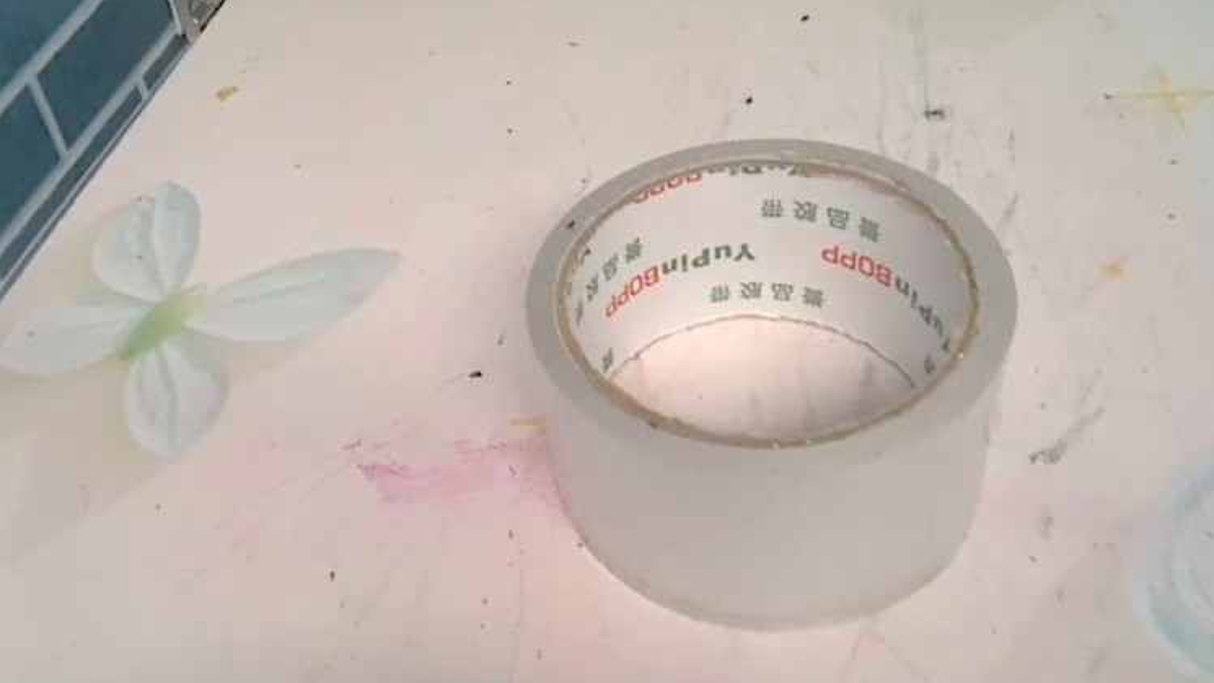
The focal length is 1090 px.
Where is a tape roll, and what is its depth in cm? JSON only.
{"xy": [771, 302], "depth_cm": 27.6}
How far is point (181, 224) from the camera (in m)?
0.358
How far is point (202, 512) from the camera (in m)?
0.269
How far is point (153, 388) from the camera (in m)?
0.304
